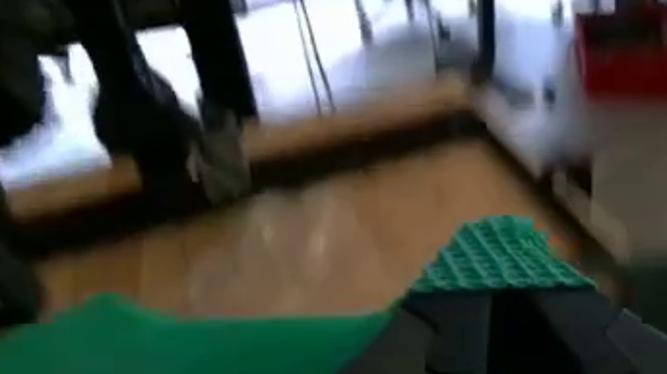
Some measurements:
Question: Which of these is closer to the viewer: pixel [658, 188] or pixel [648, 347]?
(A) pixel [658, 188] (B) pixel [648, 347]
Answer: B

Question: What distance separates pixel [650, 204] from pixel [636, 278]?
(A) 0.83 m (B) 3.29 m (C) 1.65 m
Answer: C

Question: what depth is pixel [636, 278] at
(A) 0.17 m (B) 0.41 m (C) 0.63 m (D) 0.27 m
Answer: B

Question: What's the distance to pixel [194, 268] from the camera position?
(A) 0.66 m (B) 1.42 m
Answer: A

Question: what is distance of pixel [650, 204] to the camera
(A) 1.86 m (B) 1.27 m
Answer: A

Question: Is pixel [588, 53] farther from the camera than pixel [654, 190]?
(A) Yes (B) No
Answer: A

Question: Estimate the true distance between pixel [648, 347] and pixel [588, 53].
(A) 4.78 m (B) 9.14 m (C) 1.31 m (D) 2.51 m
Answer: D

